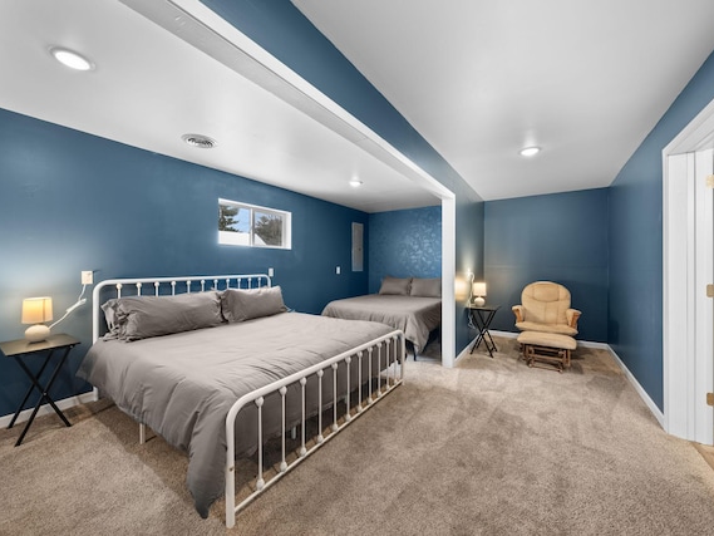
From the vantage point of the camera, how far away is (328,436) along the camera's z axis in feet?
7.20

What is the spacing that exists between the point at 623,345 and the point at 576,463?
2534 mm

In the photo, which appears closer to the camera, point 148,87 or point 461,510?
point 461,510

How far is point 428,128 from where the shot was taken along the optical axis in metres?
2.79

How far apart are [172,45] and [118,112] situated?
1.08m

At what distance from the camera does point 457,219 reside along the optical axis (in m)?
3.96

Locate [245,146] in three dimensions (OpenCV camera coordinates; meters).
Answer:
(-1.09, -1.19, 2.98)

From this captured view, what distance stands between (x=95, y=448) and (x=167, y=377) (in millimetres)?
933

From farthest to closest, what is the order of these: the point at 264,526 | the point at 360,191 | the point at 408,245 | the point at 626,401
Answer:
the point at 408,245, the point at 360,191, the point at 626,401, the point at 264,526

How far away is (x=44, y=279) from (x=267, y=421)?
92.2 inches

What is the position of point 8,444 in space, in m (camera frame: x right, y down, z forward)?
(-2.40, 1.21, 2.05)

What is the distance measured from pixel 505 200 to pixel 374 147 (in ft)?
13.7

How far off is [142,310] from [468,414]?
2866 millimetres

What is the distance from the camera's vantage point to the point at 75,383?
8.63 feet

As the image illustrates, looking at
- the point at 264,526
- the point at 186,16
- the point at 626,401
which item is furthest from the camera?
the point at 626,401

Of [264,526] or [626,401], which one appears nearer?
[264,526]

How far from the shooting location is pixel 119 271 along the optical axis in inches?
114

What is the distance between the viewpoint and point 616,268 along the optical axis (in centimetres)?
407

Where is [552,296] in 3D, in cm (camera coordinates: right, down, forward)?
(283, 42, 461)

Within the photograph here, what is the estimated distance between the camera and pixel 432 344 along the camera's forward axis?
4811mm

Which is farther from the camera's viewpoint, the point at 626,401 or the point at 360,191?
the point at 360,191

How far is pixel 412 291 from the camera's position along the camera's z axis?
5712 mm

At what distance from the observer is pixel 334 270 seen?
5.68m
